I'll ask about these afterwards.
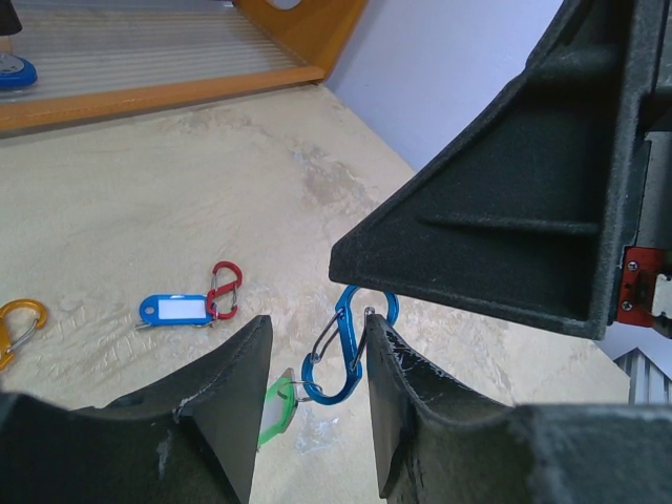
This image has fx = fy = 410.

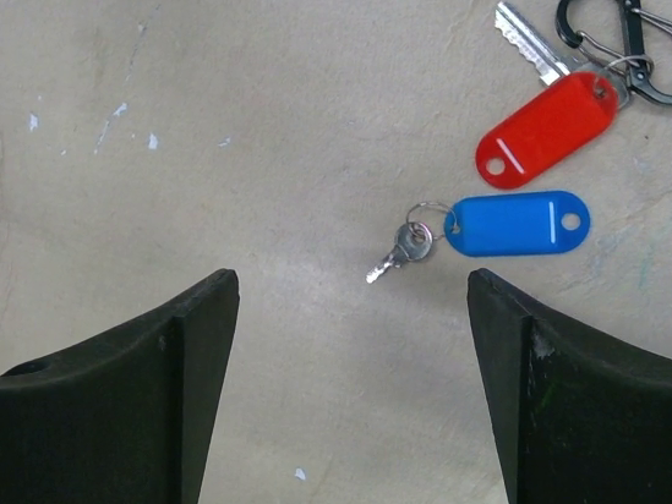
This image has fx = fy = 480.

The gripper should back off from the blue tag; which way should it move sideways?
Left.

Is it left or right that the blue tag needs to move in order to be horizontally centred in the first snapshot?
Right.

